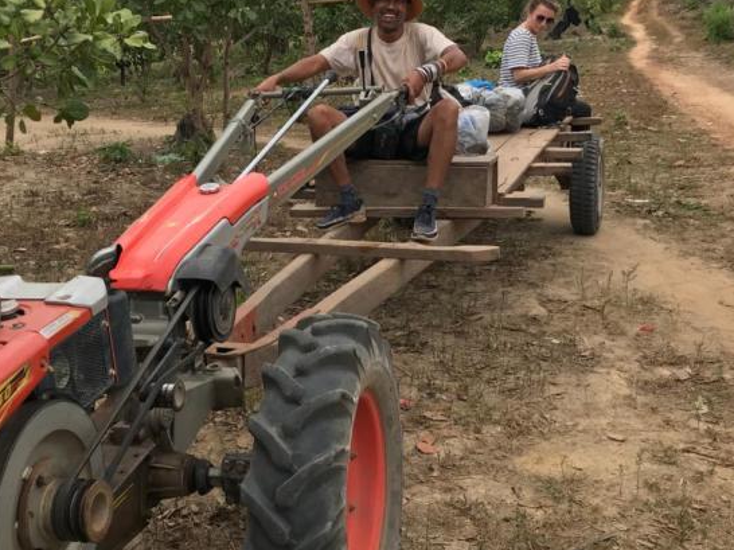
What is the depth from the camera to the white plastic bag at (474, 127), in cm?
538.7
